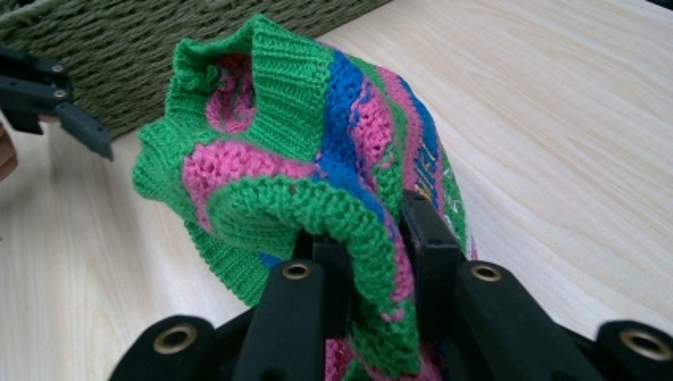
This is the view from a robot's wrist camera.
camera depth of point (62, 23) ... 0.256 m
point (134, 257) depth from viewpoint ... 0.262 m
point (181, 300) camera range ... 0.237 m
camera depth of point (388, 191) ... 0.089 m
